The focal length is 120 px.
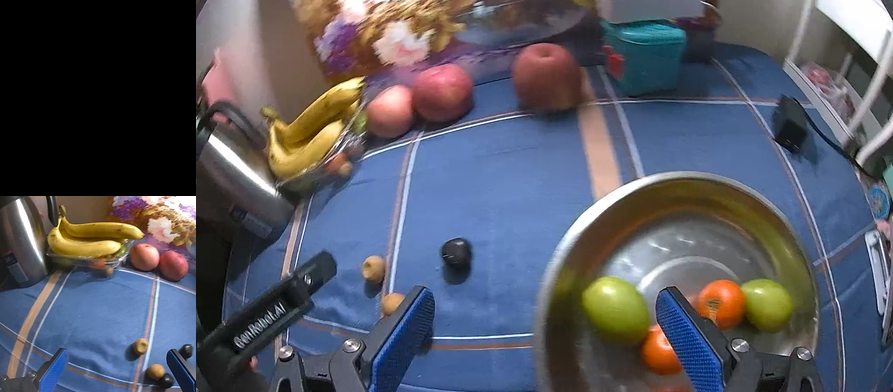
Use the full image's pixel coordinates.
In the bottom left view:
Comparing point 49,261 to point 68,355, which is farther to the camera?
point 49,261

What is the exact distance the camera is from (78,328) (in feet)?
0.648

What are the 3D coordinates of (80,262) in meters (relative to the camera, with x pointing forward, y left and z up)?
(0.252, 0.039, 0.070)

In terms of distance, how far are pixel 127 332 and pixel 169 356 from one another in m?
0.104

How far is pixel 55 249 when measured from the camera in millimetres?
241

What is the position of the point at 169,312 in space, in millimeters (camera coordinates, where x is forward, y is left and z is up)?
(203, -144, -34)

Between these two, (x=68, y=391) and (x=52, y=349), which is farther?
(x=52, y=349)

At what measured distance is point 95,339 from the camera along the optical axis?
0.605 ft

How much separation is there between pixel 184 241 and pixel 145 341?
28.3 cm

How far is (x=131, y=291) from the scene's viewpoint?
0.238 meters

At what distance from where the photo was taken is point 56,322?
20.7 cm

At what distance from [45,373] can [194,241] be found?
390 millimetres

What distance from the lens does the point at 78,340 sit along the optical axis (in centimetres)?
18.5

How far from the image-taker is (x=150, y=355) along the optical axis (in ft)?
0.525

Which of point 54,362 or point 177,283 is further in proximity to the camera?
point 177,283

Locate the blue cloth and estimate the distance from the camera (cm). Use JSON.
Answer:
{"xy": [85, 313], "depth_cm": 21.4}

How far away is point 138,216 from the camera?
0.245 metres

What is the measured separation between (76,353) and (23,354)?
111mm
